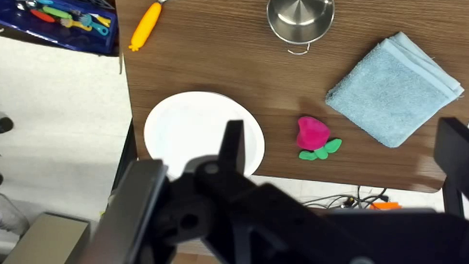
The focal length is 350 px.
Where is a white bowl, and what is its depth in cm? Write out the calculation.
Pixel: (188, 123)
Edges: (144, 137), (262, 132)
Span in pixels = sqrt((262 - 144)^2 + (137 - 132)^2) = 118 px
Real span ≈ 20.9 cm
Depth = focal length * real span / span in pixels = 350 * 20.9 / 118 = 62.0 cm
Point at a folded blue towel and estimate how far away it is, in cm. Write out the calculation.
Pixel: (396, 90)
Edges: (360, 127), (430, 58)
Span in pixels = sqrt((430 - 360)^2 + (127 - 58)^2) = 98 px
Real span ≈ 16.6 cm
Depth = focal length * real span / span in pixels = 350 * 16.6 / 98 = 59.3 cm
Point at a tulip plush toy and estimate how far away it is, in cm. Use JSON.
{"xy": [313, 133], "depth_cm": 64.9}
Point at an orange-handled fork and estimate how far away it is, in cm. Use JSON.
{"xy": [147, 22], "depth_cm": 57.0}
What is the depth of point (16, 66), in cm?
151.2
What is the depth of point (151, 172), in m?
0.111
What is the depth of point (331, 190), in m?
1.601
